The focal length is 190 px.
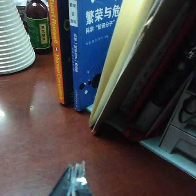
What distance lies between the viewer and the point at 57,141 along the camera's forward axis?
319 millimetres

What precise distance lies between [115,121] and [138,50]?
0.18 meters

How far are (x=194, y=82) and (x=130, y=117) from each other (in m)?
0.13

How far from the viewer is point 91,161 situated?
0.30 metres

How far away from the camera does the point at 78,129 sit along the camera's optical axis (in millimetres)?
344

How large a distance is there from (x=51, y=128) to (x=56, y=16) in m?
0.19

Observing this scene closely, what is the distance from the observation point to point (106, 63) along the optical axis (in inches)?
9.80

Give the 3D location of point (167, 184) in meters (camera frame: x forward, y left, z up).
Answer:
(0.279, -0.101, -0.127)

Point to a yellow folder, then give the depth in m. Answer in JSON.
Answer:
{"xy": [120, 57], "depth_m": 0.228}

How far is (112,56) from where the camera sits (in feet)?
0.79

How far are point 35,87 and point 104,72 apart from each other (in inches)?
9.06

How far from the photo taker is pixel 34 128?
33.8 centimetres

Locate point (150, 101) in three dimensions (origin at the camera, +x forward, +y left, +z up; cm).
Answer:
(29.7, -8.2, -0.5)

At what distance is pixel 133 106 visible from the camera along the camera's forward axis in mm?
324

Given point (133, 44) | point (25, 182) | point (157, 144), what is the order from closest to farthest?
1. point (133, 44)
2. point (25, 182)
3. point (157, 144)

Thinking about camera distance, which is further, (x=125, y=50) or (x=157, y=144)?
(x=157, y=144)

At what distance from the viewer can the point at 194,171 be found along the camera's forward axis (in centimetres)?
29.1

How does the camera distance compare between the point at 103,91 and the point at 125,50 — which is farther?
the point at 103,91
